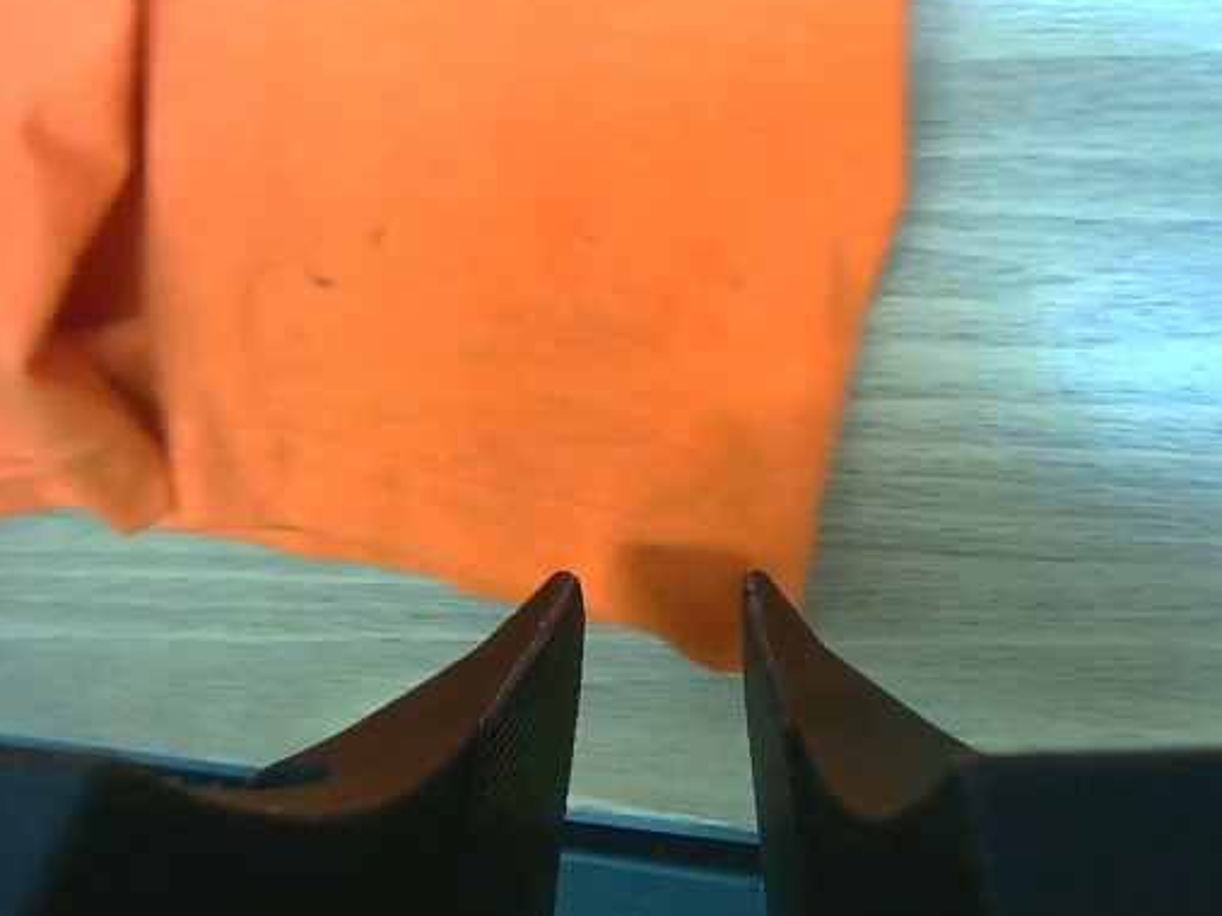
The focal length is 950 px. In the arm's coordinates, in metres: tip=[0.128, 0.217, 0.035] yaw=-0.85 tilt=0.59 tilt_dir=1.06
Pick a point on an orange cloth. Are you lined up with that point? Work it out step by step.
Orange cloth: at (435, 232)
Where the gripper would land: (685, 550)
Offset right in the picture ≈ -0.040 m
Offset up in the picture ≈ 0.054 m
Picture right, in the arm's axes = (cos(yaw), sin(yaw)) = (cos(-0.85), sin(-0.85)) = (0.660, -0.751)
Picture up, in the arm's axes = (-sin(yaw), cos(yaw)) = (0.751, 0.660)
Move = offset right × picture right + offset up × picture up = -0.040 × (0.660, -0.751) + 0.054 × (0.751, 0.660) = (0.014, 0.066) m
Goal = tip + move = (0.128, 0.217) + (0.014, 0.066) = (0.142, 0.283) m
Length of the move = √(0.014² + 0.066²) = 0.067 m
Lined up (within 0.02 m)? 0.067 ≥ 0.02, so no
